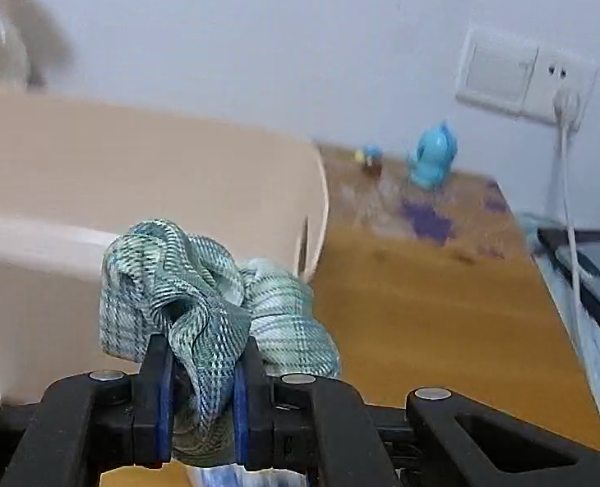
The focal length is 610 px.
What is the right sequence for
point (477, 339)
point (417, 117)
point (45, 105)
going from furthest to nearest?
point (417, 117) > point (477, 339) > point (45, 105)

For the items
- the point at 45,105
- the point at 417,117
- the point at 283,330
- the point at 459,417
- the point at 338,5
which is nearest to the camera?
the point at 459,417

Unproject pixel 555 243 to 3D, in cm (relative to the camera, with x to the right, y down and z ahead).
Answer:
(31.1, 0.3, 70.2)

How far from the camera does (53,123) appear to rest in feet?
1.391

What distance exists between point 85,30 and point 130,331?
0.644 metres

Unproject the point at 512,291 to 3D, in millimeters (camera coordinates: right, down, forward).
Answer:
(192, 44, 530)

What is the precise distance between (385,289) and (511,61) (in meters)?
0.357

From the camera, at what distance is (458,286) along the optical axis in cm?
52.0

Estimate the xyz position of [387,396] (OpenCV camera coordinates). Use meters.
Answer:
(0.059, 0.099, 0.391)

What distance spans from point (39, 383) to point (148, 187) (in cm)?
19.4

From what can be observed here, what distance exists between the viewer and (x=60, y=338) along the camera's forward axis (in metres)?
0.269

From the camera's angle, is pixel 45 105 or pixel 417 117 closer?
pixel 45 105

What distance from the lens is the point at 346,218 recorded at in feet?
1.923

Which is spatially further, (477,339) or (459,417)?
(477,339)

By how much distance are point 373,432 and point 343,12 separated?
642 millimetres

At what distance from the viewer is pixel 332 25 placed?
666 mm

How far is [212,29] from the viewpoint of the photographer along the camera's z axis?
671mm

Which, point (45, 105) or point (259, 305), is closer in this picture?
point (259, 305)

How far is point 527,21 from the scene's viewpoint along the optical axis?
65.4cm

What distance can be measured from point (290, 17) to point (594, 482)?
2.168 ft

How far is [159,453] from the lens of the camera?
90 millimetres

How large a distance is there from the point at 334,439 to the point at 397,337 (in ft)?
1.226

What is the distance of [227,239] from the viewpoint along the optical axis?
462 millimetres
